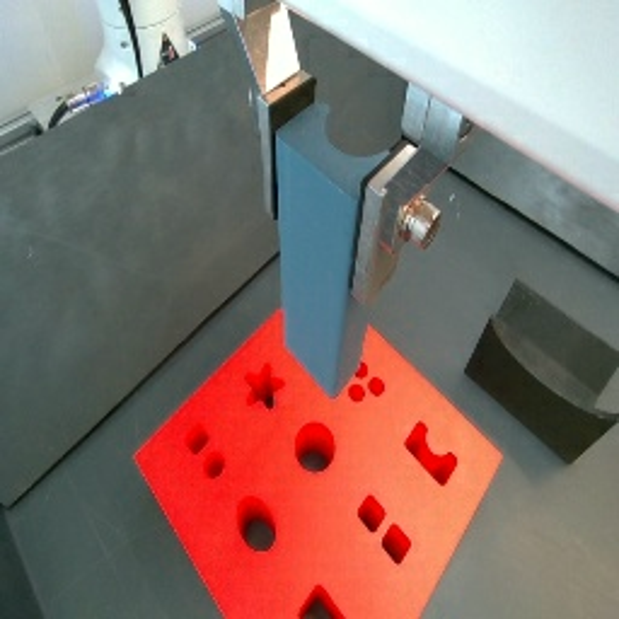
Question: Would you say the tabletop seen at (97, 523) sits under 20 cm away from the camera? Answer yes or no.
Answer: No.

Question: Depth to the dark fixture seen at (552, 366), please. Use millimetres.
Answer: ~428 mm.

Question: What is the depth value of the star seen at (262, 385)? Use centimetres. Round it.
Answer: ~38 cm.

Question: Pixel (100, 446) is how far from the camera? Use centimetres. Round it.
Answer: ~38 cm.

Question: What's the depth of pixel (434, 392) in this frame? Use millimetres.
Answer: ~356 mm.

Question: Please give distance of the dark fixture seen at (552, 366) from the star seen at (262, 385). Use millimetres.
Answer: ~329 mm.

